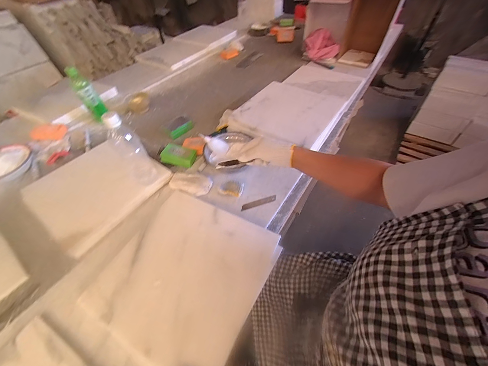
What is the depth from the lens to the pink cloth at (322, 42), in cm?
107.1
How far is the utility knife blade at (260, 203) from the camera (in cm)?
56.0
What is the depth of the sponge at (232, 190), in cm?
57.7
